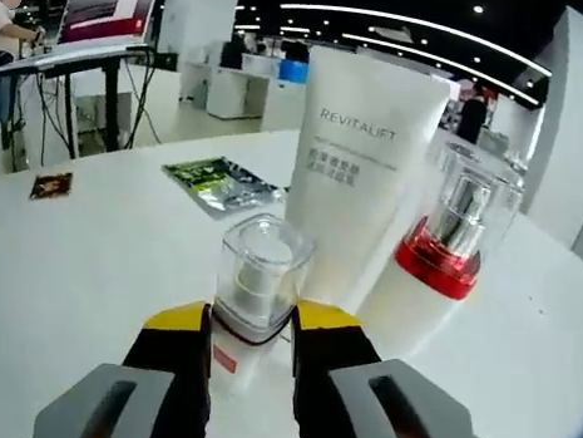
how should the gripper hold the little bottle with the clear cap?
gently by its sides, kept upright
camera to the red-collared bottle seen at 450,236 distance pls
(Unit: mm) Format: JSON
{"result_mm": 89}
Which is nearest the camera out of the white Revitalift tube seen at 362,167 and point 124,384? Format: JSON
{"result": "point 124,384"}
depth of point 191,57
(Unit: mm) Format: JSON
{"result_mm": 3513}
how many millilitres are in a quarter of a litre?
there are 250 millilitres in a quarter of a litre.
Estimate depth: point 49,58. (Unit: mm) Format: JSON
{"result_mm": 189}
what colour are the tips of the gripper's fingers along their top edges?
they're yellow along the top edges.
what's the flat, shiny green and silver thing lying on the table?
a small foil packet
